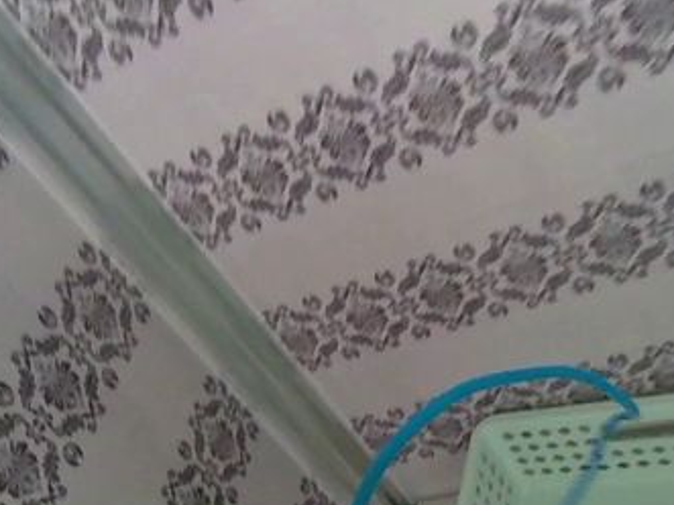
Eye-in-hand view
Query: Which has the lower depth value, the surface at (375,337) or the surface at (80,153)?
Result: surface at (80,153)
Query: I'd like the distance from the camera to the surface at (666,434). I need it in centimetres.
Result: 55.1
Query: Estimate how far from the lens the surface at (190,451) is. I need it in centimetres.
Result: 53.6
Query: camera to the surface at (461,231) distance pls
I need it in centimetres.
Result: 51.8
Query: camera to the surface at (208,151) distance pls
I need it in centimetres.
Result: 51.0
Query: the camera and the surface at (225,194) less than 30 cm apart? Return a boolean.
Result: false
